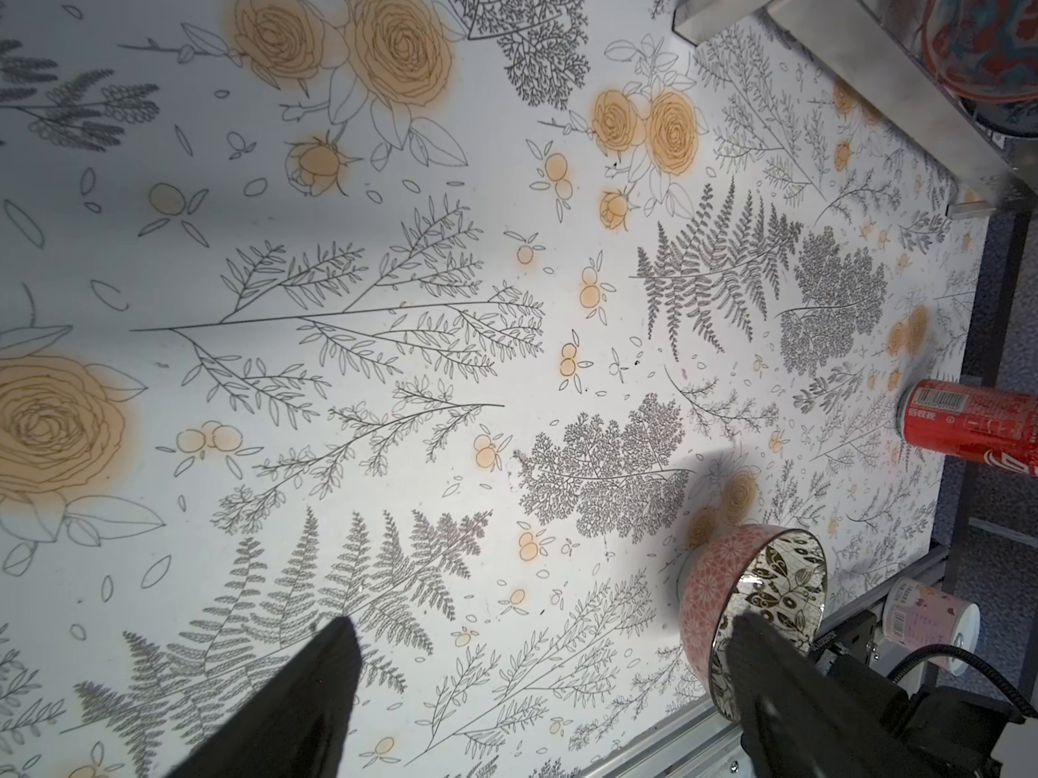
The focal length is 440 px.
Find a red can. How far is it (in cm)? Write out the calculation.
Location: (995, 432)
Edge pixels: (989, 464), (1000, 390)
Size in the image = sqrt((1000 - 989)^2 + (464 - 390)^2) = 75 px
Actual size: about 6.2 cm
Depth = focal length * actual size / size in the image = 440 * 6.2 / 75 = 36.4 cm
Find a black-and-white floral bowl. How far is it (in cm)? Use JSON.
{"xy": [719, 578], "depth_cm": 25.4}
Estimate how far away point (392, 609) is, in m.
0.205
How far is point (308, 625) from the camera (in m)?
0.186
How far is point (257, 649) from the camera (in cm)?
17.8
